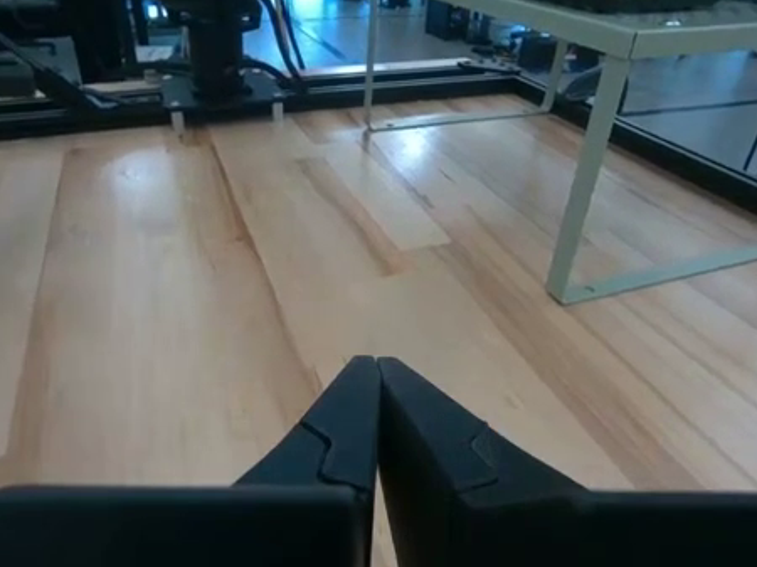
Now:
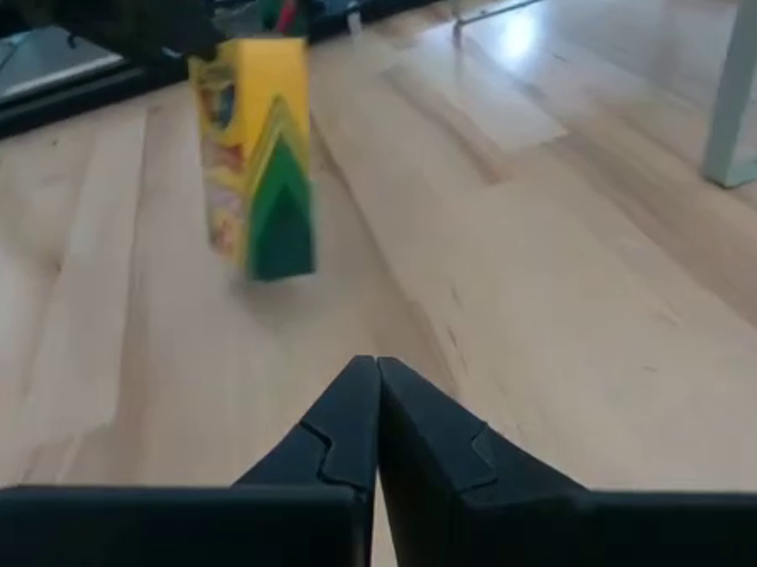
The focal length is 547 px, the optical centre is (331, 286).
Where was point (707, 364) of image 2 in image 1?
[539, 442]
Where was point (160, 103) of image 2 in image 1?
[80, 147]
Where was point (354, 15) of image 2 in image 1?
[278, 105]
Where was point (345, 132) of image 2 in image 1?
[260, 208]
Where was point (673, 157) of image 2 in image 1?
[527, 274]
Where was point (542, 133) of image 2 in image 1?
[430, 238]
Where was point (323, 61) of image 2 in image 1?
[246, 139]
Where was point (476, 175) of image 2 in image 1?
[373, 265]
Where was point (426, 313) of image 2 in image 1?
[320, 380]
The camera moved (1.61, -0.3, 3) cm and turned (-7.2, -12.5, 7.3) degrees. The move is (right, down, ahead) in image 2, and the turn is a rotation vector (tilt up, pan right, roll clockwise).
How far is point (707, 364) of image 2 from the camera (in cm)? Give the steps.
Same point in image 1: (539, 442)
Lens distortion: small
Without the rotation = (539, 442) rotated by (7.2, 12.5, -7.3) degrees = (699, 346)
Shift in y = 346 − 364 = -18 px
Pixels from centre = 346 − 286 = 60 px
Depth = (focal length × move down − pixels from centre × move ahead) / shift = (547 × (-0.3) − 60 × 3) / (-18) = (-164.1 − 180) / (-18) = -344.1 / (-18) = 19.1 cm
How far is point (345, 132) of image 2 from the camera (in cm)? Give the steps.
Same point in image 1: (260, 208)
Lens distortion: small
Without the rotation = (260, 208) rotated by (7.2, 12.5, -7.3) degrees = (365, 139)
Shift in x = 365 − 345 = 20 px
Pixels from centre = 365 − 331 = 34 px
Depth = (focal length × move right − pixels from centre × move ahead) / shift = (547 × 1.61 − 34 × 3) / 20 = (880.67 − 102) / 20 = 778.67 / 20 = 38.9 cm
